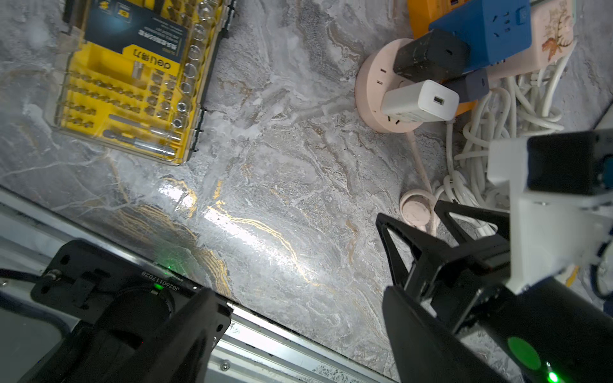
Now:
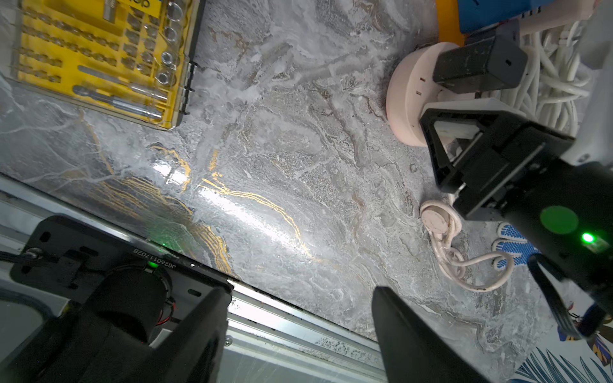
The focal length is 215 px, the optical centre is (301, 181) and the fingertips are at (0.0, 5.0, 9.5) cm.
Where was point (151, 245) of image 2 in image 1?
[158, 268]
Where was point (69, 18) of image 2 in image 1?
[105, 77]
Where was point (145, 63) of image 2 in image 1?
[163, 111]
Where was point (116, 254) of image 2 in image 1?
[125, 276]
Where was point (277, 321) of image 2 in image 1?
[275, 347]
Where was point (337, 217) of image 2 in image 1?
[332, 243]
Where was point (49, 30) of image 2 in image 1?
[88, 87]
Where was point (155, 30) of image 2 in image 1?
[173, 84]
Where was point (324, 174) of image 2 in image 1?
[319, 202]
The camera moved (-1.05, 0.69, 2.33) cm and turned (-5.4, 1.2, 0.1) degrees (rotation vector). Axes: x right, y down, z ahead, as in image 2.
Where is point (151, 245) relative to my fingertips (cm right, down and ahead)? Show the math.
In image 1: (158, 268)
Lens distortion: small
With the camera's turn undone = (158, 268) rotated by (5.4, -1.2, -0.1) degrees = (156, 246)
Parallax in x = 156 - 151 = 5 px, too small to triangulate
Depth by eye ≈ 23.9 cm
Right of the camera ≈ -16.7 cm
Down from the camera ≈ 6.8 cm
Offset = (right, down, depth) - fingertips = (-16.7, 6.8, 23.9) - (0.0, 5.0, 9.5) = (-16.7, 1.8, 14.4) cm
Would closing now pinch that exact spot? no
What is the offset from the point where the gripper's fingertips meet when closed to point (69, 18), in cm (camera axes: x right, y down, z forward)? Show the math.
In image 1: (105, 77)
Lens distortion: small
With the camera's turn undone = (105, 77) rotated by (5.4, -1.2, -0.1) degrees = (86, 49)
Parallax in y = 49 - 18 = 31 px
Pixels from centre = 49 - 181 = -132 px
Depth = (focal length · move down - pixels from centre · move ahead) / parallax = (215 · 0.69 - (-132) · 2.33) / 31 = (148.35 - (-307.56)) / 31 = 455.91 / 31 = 14.7 cm
Right of the camera ≈ -16.1 cm
Down from the camera ≈ -10.5 cm
Offset = (right, down, depth) - fingertips = (-16.1, -10.5, 14.7) - (0.0, 5.0, 9.5) = (-16.1, -15.5, 5.2) cm
Would closing now pinch that exact spot? no
